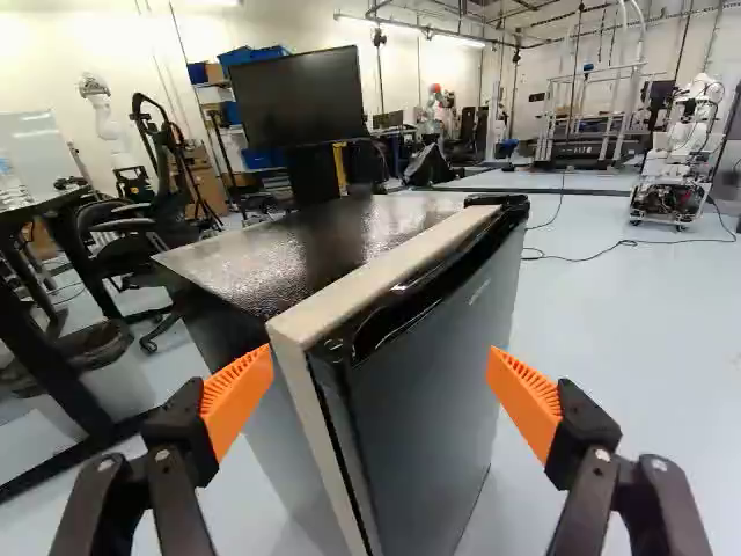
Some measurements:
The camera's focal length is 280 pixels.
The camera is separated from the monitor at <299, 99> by 3.48 meters.
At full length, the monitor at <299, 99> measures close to 1.56 meters.
